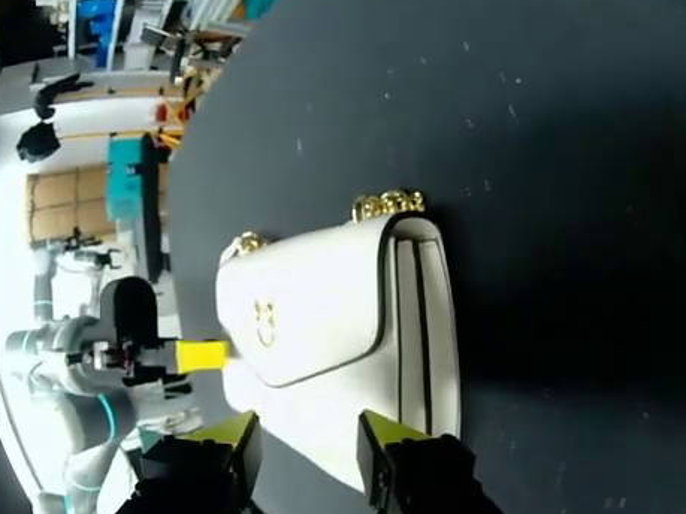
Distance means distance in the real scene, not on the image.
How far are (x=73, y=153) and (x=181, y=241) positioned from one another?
2884mm

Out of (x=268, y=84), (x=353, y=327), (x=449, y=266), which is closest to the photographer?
(x=353, y=327)

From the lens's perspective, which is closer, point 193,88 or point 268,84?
point 268,84

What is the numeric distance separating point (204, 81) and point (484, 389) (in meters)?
3.215

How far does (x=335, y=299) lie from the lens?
0.450 feet

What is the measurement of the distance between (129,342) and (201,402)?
45.0cm

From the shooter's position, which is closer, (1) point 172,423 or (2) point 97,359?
(2) point 97,359

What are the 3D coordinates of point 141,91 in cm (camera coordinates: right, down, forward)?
(-199.6, -180.2, 246.9)

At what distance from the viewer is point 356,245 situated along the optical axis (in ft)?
0.421

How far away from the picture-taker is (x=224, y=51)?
194.1 centimetres

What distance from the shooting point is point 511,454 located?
0.120 m

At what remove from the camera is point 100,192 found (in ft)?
7.942

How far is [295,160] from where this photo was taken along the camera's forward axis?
249mm

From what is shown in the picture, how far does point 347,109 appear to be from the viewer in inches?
7.82

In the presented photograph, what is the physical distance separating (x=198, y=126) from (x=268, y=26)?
0.251 meters

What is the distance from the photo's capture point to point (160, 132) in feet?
8.769

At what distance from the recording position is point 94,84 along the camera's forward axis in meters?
2.099

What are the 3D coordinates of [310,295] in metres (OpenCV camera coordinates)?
(-0.016, 0.018, 0.152)

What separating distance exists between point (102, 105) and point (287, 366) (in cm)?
353.1

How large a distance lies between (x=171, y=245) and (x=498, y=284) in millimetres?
708

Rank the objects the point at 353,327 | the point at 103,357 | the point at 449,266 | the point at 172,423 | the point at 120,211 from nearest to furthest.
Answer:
1. the point at 353,327
2. the point at 449,266
3. the point at 103,357
4. the point at 120,211
5. the point at 172,423

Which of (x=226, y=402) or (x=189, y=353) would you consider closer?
(x=189, y=353)

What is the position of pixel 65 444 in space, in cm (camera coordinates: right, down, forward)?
(-38.3, 25.1, 25.1)
